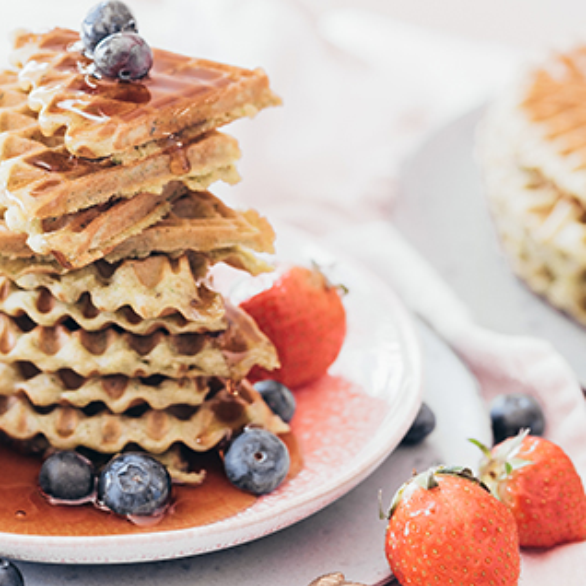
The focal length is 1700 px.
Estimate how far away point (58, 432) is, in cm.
44.8
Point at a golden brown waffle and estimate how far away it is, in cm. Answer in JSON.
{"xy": [113, 349], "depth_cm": 44.3}
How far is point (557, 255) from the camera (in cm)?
52.7
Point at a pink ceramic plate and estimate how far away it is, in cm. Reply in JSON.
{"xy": [323, 411], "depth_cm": 47.5}
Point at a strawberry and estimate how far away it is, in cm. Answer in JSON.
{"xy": [454, 546], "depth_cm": 40.0}
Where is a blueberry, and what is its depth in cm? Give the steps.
Location: (133, 485)
Opposite edges: (98, 480), (168, 491)
Span in pixels = sqrt((168 - 98)**2 + (491 - 480)**2) = 71 px
Actual span ~ 1.8 cm
Distance = focal length * actual span / span in pixels = 1700 * 1.8 / 71 = 43.1 cm
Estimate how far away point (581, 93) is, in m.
0.582
